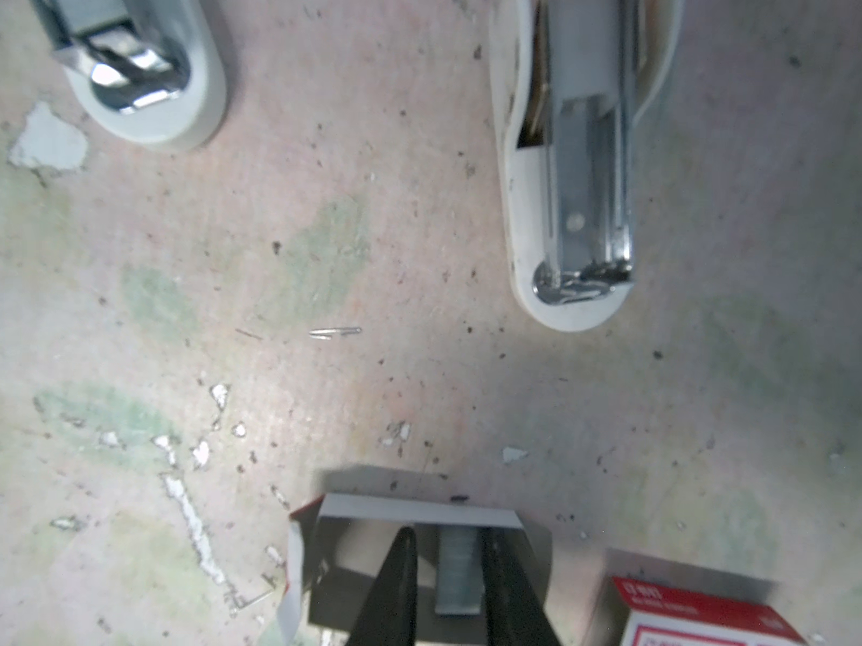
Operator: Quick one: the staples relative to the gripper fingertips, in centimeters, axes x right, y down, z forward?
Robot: (0.5, 0.6, -0.2)
